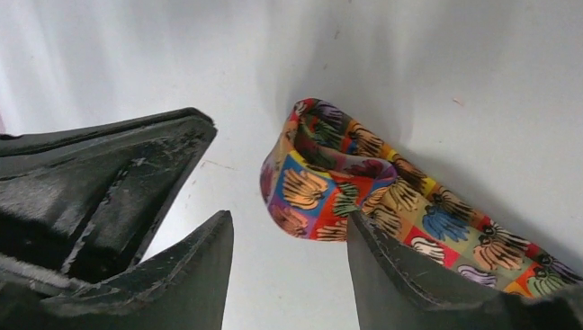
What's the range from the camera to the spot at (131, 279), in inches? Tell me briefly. The depth of the spot at (131, 279) is 3.4in.
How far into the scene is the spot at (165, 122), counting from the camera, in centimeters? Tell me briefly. The spot at (165, 122) lies at roughly 15.9cm from the camera.
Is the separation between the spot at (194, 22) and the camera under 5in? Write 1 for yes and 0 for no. 0
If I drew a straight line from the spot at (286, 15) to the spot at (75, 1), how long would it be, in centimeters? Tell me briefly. The actual distance between the spot at (286, 15) and the spot at (75, 1) is close to 19.6cm.
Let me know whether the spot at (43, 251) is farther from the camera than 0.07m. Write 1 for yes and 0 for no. 1
